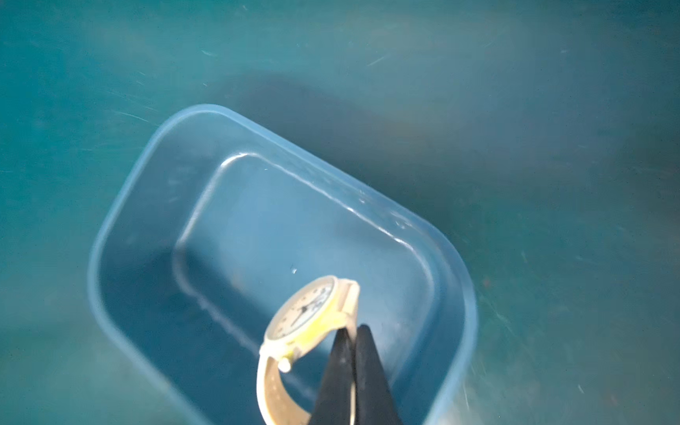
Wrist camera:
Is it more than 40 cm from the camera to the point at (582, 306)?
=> No
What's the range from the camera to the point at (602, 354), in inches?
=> 7.0 in
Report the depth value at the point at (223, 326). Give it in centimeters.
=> 23.0 cm
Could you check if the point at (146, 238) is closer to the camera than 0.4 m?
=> Yes
